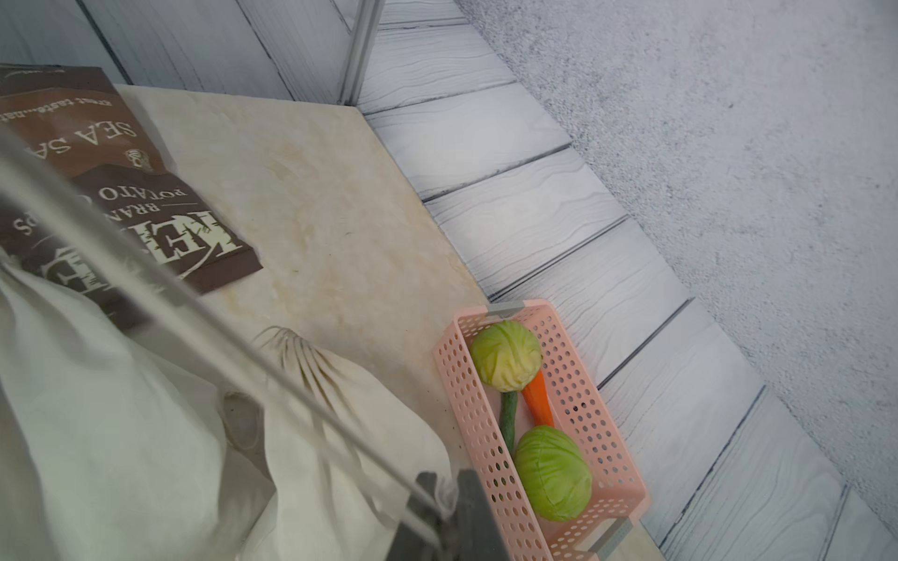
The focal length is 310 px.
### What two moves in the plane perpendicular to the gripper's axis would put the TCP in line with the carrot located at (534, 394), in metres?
Go 0.130 metres right and 0.234 metres down.

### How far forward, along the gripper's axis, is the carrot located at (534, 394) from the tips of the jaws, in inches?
Close to 11.6 inches.

